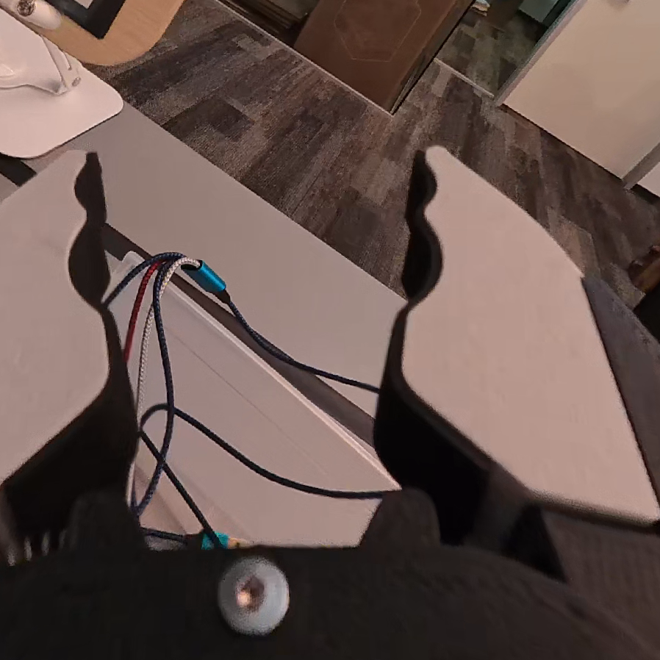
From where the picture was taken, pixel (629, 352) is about 8.6 cm away.
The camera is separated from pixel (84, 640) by 5.3 cm.
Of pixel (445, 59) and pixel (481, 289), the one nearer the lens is pixel (481, 289).
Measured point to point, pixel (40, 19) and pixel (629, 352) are 39.4 cm apart.
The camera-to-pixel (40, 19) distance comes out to 33.3 cm.
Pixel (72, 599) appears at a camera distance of 5.5 cm.
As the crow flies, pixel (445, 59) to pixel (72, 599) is 429.3 cm.
